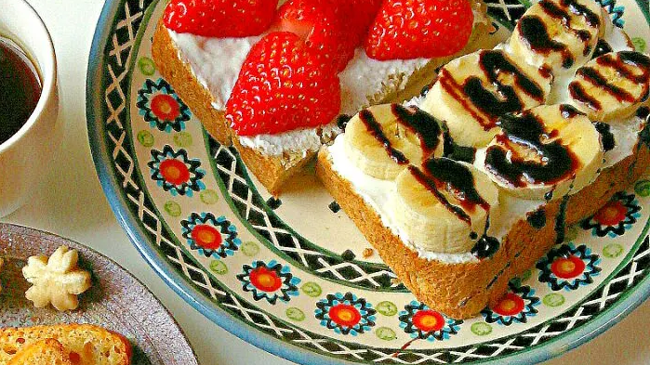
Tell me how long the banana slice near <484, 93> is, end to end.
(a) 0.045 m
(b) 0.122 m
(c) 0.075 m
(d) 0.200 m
(a)
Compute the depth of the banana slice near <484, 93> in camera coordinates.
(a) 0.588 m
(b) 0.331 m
(a)
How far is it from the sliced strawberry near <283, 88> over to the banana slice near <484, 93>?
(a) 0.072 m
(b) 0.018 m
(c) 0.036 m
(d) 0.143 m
(a)
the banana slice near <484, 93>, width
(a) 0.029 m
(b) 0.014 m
(a)
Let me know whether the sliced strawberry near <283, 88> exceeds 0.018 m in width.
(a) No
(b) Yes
(b)
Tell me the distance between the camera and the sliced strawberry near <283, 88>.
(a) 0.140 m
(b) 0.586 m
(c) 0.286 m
(b)
